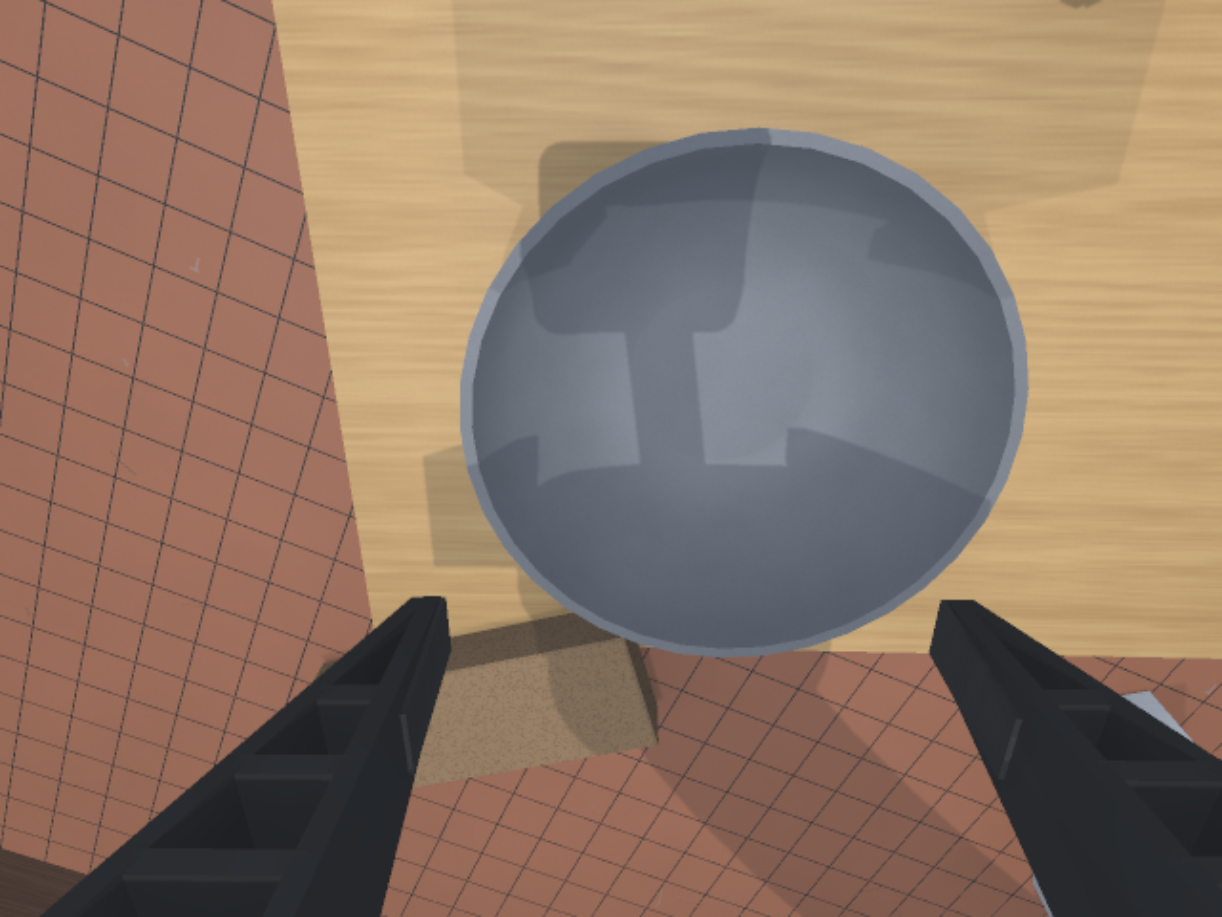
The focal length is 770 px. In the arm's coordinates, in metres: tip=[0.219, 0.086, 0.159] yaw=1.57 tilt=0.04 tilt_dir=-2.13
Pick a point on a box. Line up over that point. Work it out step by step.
Box: pixel (535, 700)
Spot straight below the gripper: (665, 347)
Gap right in the picture ~ -0.039 m
Gap up in the picture ~ -0.114 m
Picture right, in the arm's axes = (cos(yaw), sin(yaw)) = (cos(1.57), sin(1.57)) = (0.001, 1.000)
Picture up, in the arm's axes = (-sin(yaw), cos(yaw)) = (-1.000, 0.001)
Move = gap right * picture right + gap up * picture up = -0.039 * (0.001, 1.000) + (-0.114) * (-1.000, 0.001) = (0.114, -0.039) m
New position = tip + move = (0.219, 0.086) + (0.114, -0.039) = (0.333, 0.047) m
Length of the move = sqrt(0.114**2 + (-0.039)**2) = 0.120 m
Already lined up (within 0.02 m)? 0.120 >= 0.02, so no
